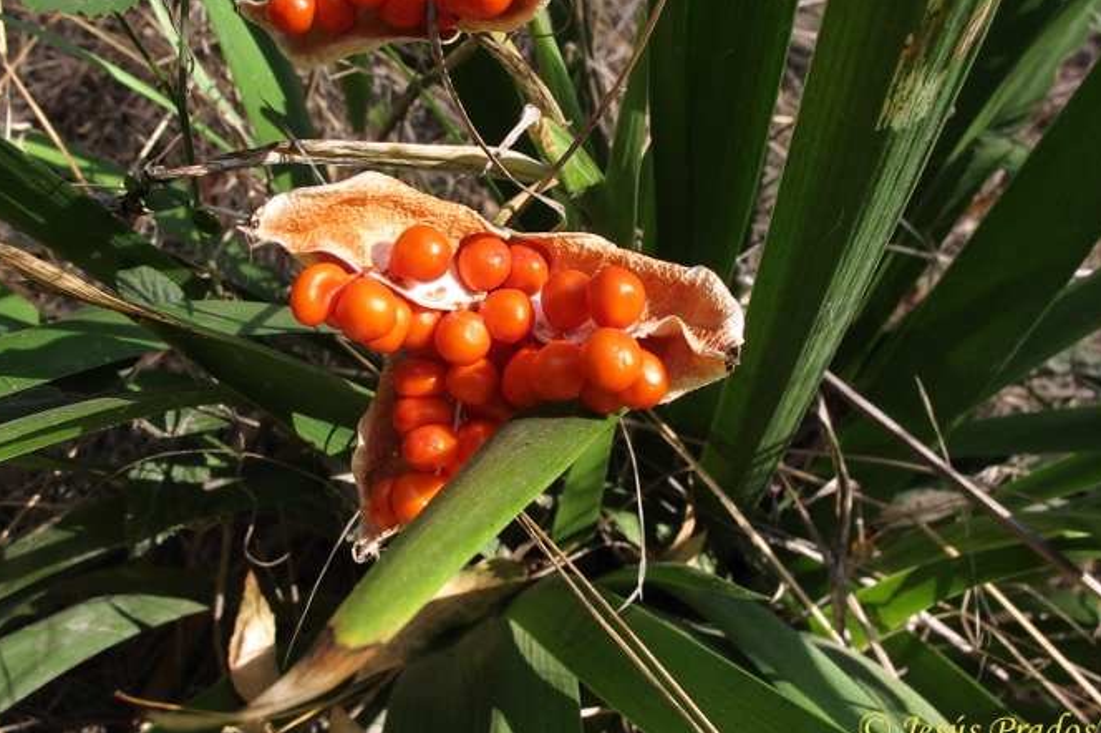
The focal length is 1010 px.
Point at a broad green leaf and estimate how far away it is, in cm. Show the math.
Position in the image: (438, 546)
Endpoints: (262, 708), (574, 410)
Size in pixels = √((574 - 262)² + (708 - 410)²) = 431 px
Real size ≈ 5.9 cm
Distance = focal length × real size / size in pixels = 1010 × 5.9 / 431 = 13.8 cm
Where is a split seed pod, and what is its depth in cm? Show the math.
Position in the image: (395, 208)
Endpoints: (251, 233), (738, 332)
Size in pixels = √((738 - 251)² + (332 - 233)²) = 497 px
Real size ≈ 8.5 cm
Distance = focal length × real size / size in pixels = 1010 × 8.5 / 497 = 17.3 cm
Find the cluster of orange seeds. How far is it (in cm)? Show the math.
Position in the image: (485, 347)
Endpoints: (299, 320), (654, 354)
Size in pixels = √((654 - 299)² + (354 - 320)²) = 357 px
Real size ≈ 5.9 cm
Distance = focal length × real size / size in pixels = 1010 × 5.9 / 357 = 16.7 cm
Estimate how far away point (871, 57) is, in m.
0.146
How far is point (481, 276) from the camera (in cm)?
17.3
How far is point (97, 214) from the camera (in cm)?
20.9
